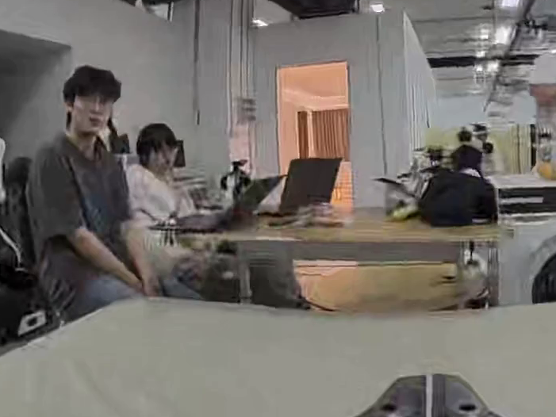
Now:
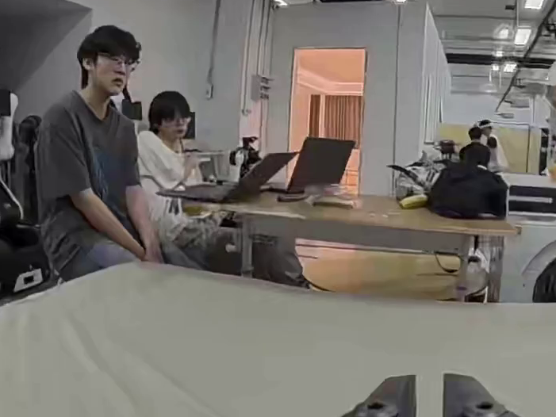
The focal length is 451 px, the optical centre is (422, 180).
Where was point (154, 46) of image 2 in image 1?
[134, 81]
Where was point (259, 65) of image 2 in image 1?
[243, 87]
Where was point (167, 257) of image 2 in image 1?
[166, 290]
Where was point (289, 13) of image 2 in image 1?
[268, 33]
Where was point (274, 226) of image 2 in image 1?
[269, 249]
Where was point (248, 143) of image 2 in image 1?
[238, 167]
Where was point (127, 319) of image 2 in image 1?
[129, 355]
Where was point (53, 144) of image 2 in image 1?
[45, 184]
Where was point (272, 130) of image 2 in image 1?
[261, 151]
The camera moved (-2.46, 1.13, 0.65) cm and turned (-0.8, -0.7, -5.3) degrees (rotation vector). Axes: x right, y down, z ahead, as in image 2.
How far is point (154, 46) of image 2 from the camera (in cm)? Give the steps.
Match in image 1: (134, 81)
Lens distortion: too large to triangulate
Depth ≈ 486.6 cm
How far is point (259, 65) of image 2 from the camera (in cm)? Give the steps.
Match in image 1: (243, 87)
Lens distortion: too large to triangulate
Depth ≈ 619.0 cm
